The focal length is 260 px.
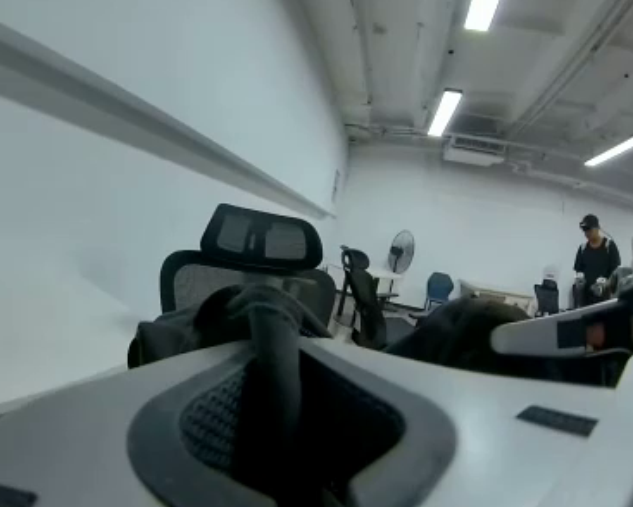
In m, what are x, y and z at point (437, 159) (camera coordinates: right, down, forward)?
(2.245, -1.644, 4.423)

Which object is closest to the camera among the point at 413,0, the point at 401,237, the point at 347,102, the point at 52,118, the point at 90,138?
the point at 52,118

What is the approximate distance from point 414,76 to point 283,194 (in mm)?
2266

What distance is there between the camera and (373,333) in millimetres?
1879

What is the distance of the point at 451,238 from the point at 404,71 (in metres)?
2.891

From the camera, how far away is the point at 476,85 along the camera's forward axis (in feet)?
9.098

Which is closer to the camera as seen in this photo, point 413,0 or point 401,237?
point 413,0

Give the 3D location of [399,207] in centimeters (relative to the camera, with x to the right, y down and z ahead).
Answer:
(148.8, -78.8, 456.9)

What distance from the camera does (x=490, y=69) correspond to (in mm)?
2422

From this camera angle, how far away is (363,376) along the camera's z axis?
0.084 m

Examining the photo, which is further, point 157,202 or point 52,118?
point 157,202

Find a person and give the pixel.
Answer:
[594,249]

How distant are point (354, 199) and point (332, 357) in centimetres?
478.5

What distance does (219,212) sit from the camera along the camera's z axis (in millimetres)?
640

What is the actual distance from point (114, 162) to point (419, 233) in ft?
14.931

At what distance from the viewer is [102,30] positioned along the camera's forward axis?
0.458 m

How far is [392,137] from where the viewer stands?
430.9 centimetres

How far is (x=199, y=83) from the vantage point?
3.093 feet
